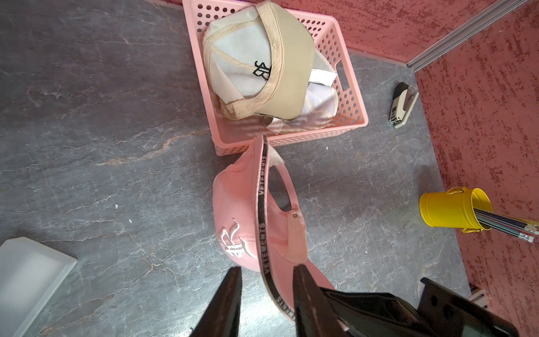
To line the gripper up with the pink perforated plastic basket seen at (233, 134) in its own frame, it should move 2.7 inches left and 1.1 inches down.
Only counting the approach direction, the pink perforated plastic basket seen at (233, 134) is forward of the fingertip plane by 11.9 inches.
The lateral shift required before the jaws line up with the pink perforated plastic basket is 2.7 inches left.
